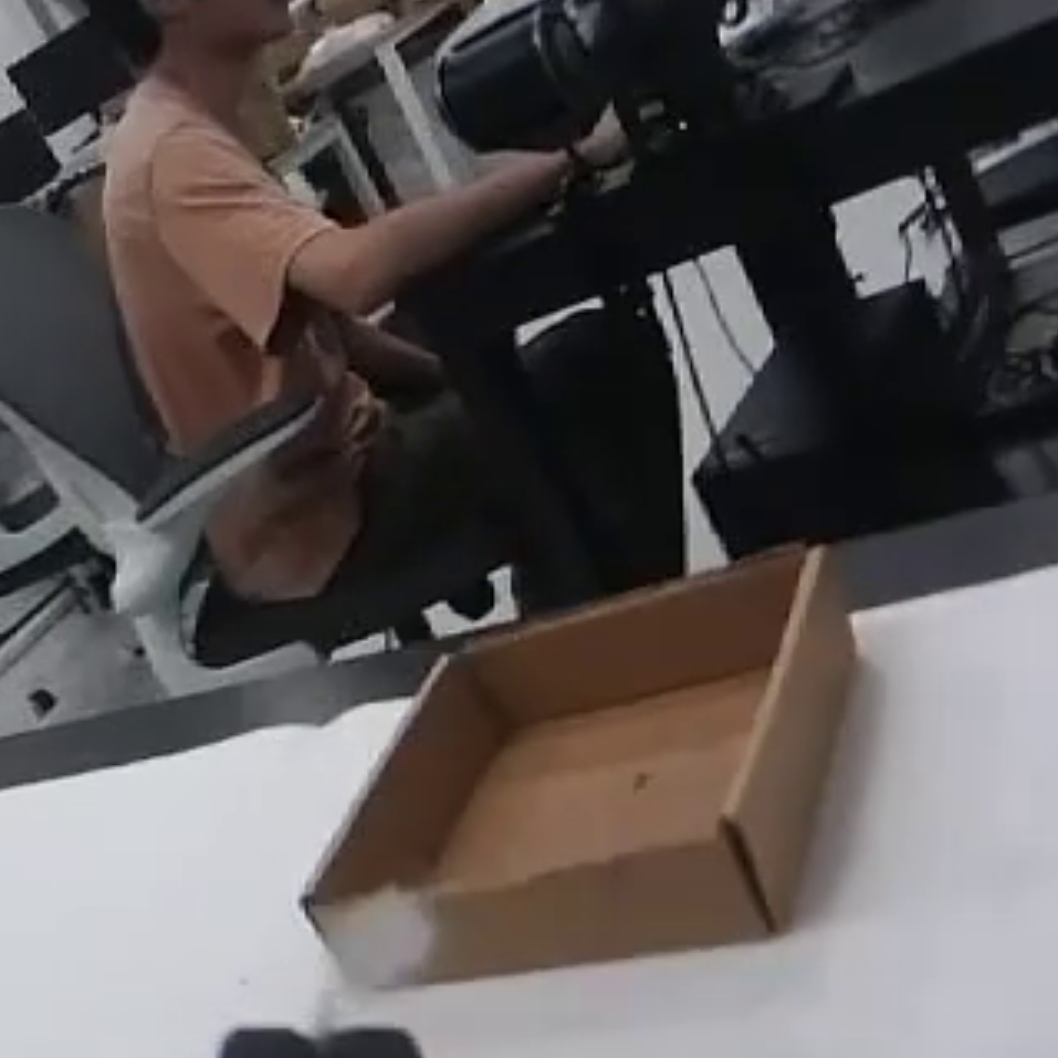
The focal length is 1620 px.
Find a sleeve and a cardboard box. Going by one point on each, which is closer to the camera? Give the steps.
Sleeve: at (230, 223), depth ≈ 165.0 cm
Cardboard box: at (598, 787), depth ≈ 57.5 cm
Compare the depths: 57.5 < 165.0
Closer: cardboard box
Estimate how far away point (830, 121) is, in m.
1.282
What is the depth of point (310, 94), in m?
5.247
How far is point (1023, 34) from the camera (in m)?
1.182
